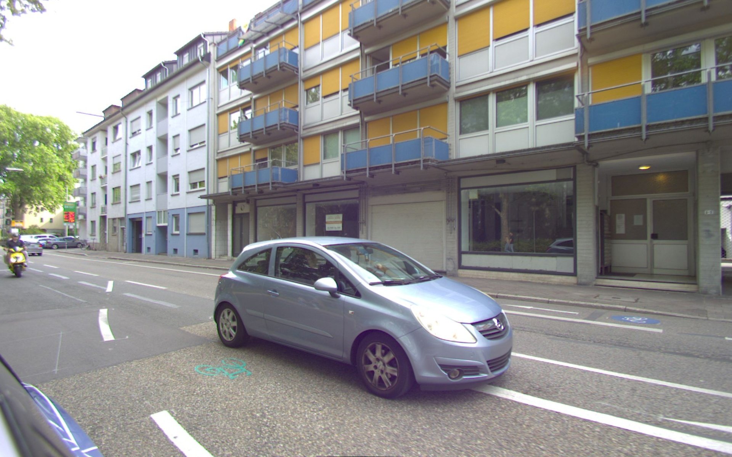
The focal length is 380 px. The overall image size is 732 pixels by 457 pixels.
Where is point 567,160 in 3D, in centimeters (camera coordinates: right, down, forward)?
(585, -184, 1076)

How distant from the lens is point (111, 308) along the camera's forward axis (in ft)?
26.1

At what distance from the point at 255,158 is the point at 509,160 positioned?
46.1 ft

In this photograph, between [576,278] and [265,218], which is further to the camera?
[265,218]

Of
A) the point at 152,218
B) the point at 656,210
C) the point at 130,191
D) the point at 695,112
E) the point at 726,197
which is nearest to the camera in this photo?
the point at 695,112

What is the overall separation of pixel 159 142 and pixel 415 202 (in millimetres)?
24304

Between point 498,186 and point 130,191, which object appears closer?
point 498,186

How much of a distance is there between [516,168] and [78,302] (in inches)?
475

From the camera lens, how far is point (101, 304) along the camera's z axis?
28.0 ft

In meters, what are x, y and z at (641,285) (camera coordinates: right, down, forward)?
(7.28, 1.46, 9.85)

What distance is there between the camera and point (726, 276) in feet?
28.3

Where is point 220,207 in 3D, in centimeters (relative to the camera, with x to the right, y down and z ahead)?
(-871, -117, 2364)

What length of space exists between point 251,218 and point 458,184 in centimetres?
1232

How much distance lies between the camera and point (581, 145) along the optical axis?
979 centimetres

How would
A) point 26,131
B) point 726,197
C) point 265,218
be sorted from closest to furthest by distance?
point 726,197, point 265,218, point 26,131

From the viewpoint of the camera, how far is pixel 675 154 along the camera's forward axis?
373 inches

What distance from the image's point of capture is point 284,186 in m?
17.4

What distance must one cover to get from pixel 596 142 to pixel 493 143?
343 centimetres

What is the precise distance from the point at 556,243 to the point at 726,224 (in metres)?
14.8

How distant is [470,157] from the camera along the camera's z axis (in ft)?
38.3

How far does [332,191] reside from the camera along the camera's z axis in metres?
16.9

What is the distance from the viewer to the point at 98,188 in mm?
38671

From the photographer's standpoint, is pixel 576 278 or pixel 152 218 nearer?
pixel 576 278
